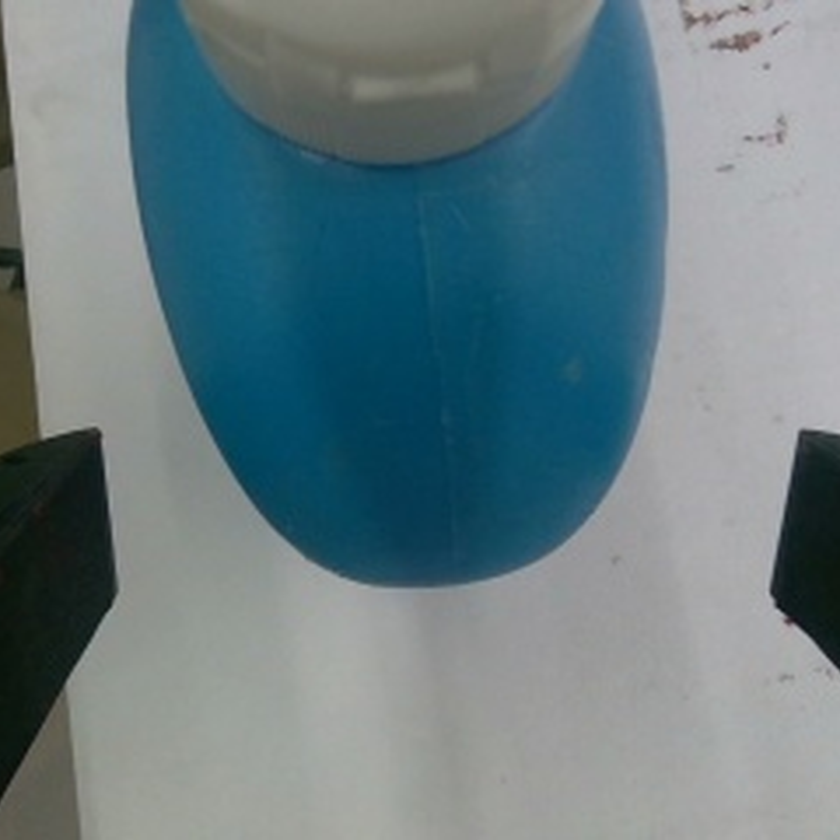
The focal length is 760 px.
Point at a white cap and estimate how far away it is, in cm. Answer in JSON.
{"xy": [383, 78], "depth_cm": 4.6}
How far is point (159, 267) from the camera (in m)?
0.072
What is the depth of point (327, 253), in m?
0.061
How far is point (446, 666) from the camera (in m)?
0.219
